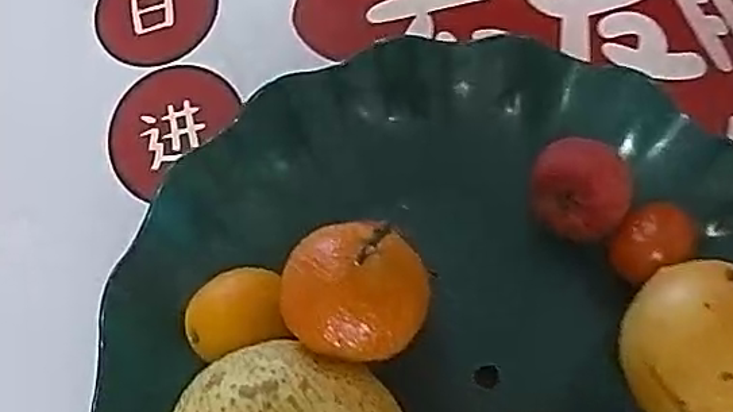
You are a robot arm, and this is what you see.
Input: Is the yellow fruit located at (705, 334) neither right of the centre nor in the exact middle of the photo?
Output: No
Input: Which image half, left or right, should the arm drop a lid in so it is on the other side from the cherry tomato located at (660, 235)?
Output: Left
Input: Rotating the picture 90 degrees counterclockwise, which would sit farther left, the yellow fruit located at (705, 334) or the cherry tomato located at (660, 235)?
Output: The cherry tomato
